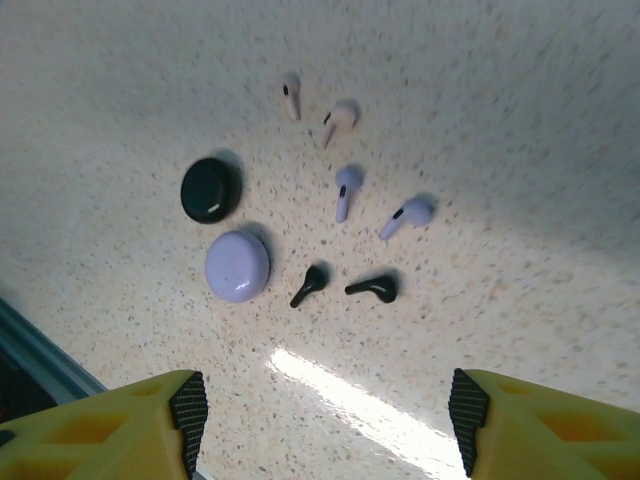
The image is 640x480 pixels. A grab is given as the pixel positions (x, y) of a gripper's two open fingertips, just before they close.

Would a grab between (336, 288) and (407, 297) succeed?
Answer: Yes

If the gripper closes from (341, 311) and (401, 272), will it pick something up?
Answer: No

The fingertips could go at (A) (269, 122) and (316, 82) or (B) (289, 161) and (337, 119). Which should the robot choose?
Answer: A

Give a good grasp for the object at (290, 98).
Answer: [[266, 110], [323, 97]]

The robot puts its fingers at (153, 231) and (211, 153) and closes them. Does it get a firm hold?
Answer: No

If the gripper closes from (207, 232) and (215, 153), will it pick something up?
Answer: Yes

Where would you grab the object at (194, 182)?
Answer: [[204, 238], [227, 146]]

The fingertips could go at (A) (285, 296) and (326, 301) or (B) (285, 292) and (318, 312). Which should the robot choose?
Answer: B

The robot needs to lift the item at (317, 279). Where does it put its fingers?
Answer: [[286, 249], [321, 330]]

